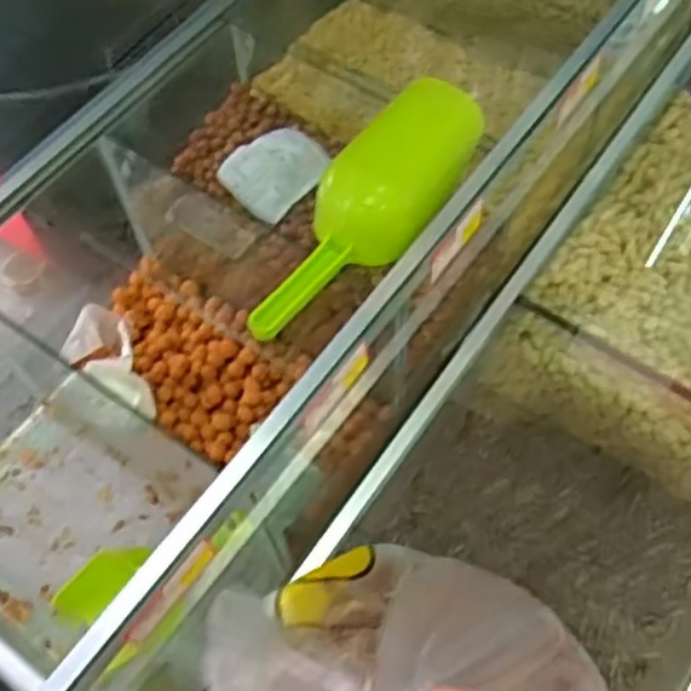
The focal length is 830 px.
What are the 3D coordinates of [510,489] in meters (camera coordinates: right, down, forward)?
(0.165, 0.144, 0.819)

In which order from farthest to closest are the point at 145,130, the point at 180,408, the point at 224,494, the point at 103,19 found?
the point at 103,19 → the point at 145,130 → the point at 180,408 → the point at 224,494

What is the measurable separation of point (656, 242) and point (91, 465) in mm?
615

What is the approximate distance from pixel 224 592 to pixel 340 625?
0.156 m

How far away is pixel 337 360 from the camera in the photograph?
0.531 meters

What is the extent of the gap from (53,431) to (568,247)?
0.543 metres

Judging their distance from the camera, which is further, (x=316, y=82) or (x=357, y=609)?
(x=316, y=82)

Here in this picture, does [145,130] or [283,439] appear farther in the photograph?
[145,130]

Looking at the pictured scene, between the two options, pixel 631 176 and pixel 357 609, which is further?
pixel 631 176

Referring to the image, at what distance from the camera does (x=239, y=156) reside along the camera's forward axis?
2.433 feet

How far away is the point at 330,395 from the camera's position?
535 mm

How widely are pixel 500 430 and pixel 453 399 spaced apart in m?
0.065

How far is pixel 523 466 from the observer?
83.8 cm

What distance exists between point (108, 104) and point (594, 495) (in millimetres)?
572

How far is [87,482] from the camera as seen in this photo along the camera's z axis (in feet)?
2.477

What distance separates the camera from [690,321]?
32.03 inches

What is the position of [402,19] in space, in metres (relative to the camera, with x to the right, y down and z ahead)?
(0.056, -0.316, 0.806)

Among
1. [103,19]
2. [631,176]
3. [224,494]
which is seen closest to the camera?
[224,494]

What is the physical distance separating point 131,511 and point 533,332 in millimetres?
417

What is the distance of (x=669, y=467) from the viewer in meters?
0.781

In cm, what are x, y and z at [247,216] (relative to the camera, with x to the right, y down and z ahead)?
(-8.9, -11.8, 76.0)

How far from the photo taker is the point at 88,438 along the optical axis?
77.3 cm

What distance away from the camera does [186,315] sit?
77.2 cm
